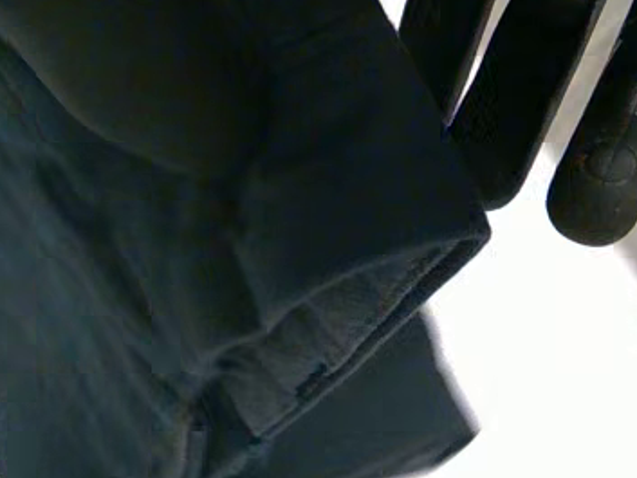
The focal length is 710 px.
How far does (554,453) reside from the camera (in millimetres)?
489

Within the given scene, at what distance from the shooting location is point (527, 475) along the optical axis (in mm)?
470

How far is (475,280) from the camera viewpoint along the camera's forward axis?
532 mm

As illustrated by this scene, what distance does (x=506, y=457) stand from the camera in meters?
0.47

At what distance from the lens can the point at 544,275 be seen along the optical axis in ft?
1.87
